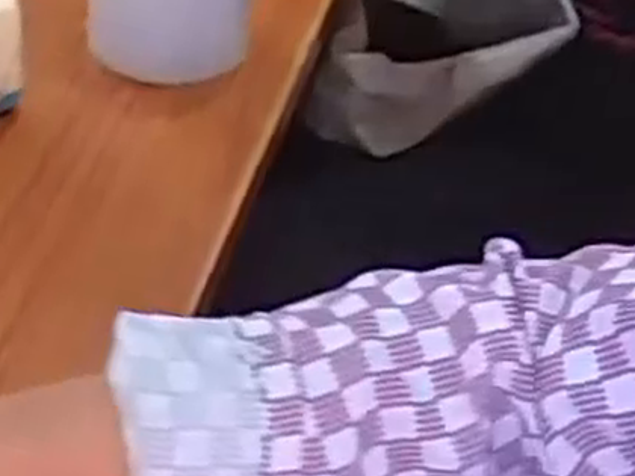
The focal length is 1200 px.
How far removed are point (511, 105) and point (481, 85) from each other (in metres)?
0.024

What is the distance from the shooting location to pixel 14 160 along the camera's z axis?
0.545m

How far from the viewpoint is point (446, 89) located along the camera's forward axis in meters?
0.803

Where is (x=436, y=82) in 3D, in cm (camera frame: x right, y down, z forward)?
(7.7, -10.3, 80.4)

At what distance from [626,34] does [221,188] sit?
0.358 m

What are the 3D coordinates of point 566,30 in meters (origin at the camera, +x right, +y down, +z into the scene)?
(0.162, -0.137, 0.816)

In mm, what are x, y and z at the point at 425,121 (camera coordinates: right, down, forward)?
(70, -77, 803)

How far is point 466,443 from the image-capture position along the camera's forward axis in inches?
14.42

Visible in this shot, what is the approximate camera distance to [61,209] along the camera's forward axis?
539mm

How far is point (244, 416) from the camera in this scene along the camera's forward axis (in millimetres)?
345

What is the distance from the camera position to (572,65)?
2.638ft

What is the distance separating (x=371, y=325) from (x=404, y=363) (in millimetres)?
15

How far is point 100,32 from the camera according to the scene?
581 mm

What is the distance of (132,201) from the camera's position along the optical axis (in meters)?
0.551

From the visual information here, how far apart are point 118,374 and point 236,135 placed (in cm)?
25.2

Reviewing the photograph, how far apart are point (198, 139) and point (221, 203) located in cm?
3.7

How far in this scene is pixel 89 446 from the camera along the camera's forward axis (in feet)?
1.070
